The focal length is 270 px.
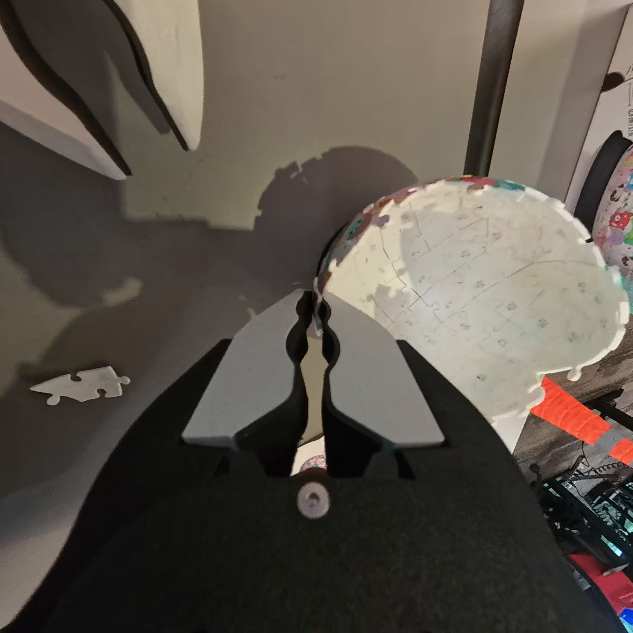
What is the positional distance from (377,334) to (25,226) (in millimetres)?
172

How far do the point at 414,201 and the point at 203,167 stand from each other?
109 millimetres

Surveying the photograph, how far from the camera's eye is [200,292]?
0.17m

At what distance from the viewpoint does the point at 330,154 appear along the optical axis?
0.16 meters

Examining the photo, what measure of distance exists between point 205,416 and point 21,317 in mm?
152

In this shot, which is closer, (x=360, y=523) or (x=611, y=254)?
(x=360, y=523)

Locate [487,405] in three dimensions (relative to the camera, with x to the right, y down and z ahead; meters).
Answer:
(0.096, 0.050, 0.150)

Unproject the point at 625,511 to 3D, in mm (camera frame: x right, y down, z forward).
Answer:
(3593, 2264, 3084)

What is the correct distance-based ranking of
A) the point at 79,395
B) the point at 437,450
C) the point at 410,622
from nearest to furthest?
the point at 410,622
the point at 437,450
the point at 79,395

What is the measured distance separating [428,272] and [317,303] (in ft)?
0.37

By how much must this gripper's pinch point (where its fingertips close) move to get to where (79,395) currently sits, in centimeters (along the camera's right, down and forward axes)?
(-15.0, 6.0, 2.5)

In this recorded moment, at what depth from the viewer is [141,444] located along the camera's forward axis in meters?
0.06

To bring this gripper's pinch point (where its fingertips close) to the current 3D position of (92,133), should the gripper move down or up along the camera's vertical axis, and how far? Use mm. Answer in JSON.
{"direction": "up", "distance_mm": 43}

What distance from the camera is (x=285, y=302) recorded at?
11.5 centimetres

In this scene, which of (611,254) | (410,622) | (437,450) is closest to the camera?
(410,622)

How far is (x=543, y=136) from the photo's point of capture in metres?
0.19

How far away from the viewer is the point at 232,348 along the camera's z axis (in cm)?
9.0

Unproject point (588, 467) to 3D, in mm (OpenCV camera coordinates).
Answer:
(2692, 1495, 2627)

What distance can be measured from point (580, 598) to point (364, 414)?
0.04 metres

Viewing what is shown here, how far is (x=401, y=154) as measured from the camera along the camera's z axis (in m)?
0.17

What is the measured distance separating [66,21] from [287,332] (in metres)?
0.15

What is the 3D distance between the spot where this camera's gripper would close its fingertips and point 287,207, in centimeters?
6.1

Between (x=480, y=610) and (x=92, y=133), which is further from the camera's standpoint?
(x=92, y=133)

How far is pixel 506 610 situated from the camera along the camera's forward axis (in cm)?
3.8

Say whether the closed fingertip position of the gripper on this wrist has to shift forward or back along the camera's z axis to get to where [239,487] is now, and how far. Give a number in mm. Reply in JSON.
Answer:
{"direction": "back", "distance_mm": 92}

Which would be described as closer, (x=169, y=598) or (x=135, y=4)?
(x=169, y=598)

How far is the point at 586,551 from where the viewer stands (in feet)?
5.94
